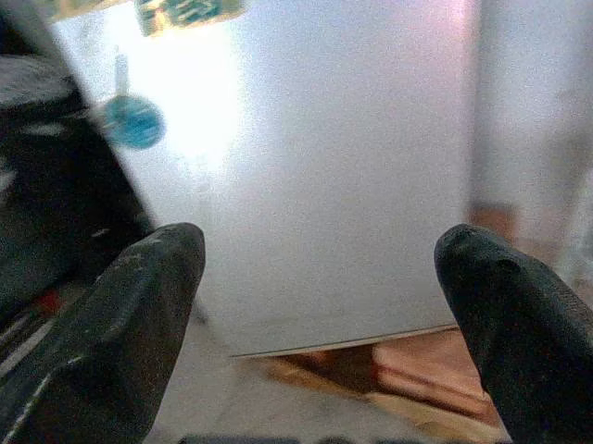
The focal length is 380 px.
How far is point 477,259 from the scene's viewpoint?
82 millimetres

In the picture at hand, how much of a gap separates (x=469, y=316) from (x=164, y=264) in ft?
0.225

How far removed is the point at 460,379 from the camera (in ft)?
2.139

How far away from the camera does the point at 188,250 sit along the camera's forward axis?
0.295 ft

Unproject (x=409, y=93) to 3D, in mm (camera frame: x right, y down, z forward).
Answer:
(130, -150, 438)

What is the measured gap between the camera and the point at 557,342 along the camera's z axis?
61 millimetres

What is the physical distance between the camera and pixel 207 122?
465 millimetres

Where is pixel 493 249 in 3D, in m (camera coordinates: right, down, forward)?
(0.042, 0.006, 0.081)

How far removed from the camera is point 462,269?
0.287 feet

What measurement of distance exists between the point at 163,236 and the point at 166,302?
0.019m

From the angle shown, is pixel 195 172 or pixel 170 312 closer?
pixel 170 312

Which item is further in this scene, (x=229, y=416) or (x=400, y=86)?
(x=229, y=416)

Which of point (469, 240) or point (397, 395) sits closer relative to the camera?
point (469, 240)

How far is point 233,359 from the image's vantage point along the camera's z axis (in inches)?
38.01

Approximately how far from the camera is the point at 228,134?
0.473 meters

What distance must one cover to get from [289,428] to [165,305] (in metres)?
0.868

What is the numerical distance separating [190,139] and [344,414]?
0.670 metres

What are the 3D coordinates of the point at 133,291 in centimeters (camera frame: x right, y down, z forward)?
(-2.9, 1.2, 6.6)

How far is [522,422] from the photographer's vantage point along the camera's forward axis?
0.068 m

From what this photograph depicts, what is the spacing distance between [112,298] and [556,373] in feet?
0.247

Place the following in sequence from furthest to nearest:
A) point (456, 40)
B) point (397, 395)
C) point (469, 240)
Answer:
1. point (397, 395)
2. point (456, 40)
3. point (469, 240)

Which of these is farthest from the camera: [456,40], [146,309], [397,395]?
[397,395]

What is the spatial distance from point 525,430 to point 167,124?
48.0cm
